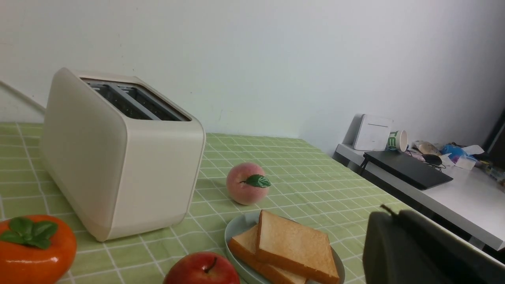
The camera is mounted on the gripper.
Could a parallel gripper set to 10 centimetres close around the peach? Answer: yes
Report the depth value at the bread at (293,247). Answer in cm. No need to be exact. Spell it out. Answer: fifty-one centimetres
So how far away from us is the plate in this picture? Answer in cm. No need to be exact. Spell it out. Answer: fifty-seven centimetres
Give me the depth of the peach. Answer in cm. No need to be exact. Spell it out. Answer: sixty-two centimetres
